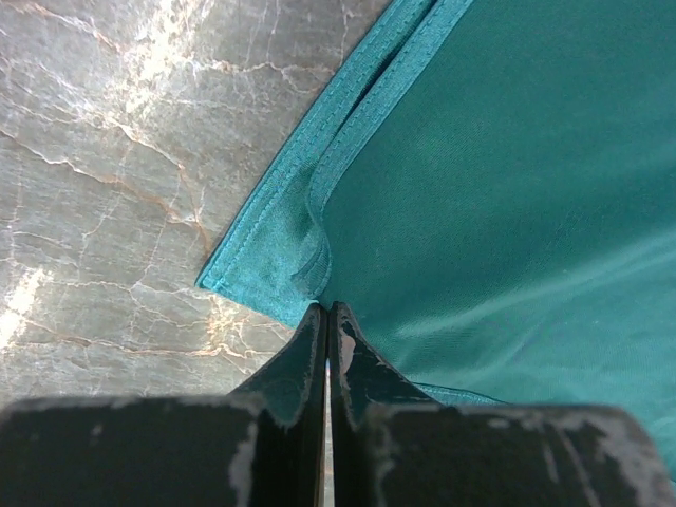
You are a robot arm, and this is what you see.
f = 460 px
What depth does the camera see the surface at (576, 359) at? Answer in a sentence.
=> From where the picture was taken, the surface at (576, 359) is about 22.5 centimetres away.
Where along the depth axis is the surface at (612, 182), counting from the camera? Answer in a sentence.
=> The image puts the surface at (612, 182) at a depth of 16.7 centimetres.
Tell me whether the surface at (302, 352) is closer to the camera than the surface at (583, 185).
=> Yep.
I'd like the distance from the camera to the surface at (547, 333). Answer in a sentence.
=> Along the camera's viewing axis, the surface at (547, 333) is 21.0 centimetres out.
